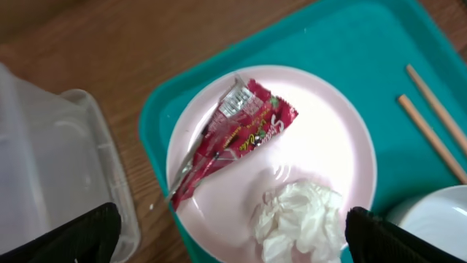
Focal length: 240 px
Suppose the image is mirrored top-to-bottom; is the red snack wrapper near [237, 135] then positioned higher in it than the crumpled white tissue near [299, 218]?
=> no
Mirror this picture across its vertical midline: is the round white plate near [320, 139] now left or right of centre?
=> left
